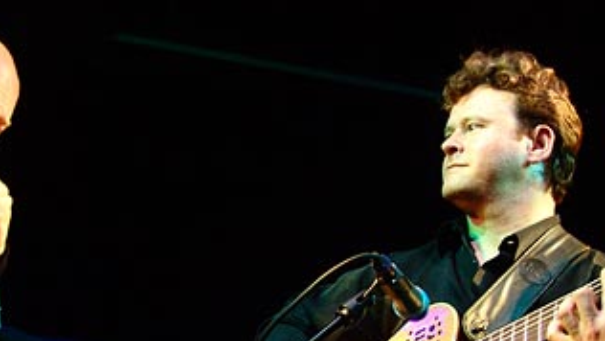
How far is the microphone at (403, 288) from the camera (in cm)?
268.2
